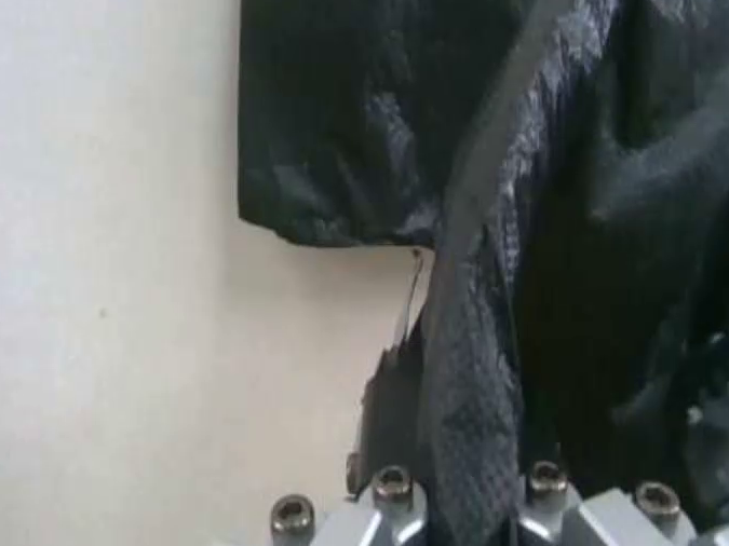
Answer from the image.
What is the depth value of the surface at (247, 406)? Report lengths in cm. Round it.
Approximately 48 cm.
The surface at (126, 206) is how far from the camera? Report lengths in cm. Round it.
About 42 cm.
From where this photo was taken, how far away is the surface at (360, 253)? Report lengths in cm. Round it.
I'd say 46 cm.
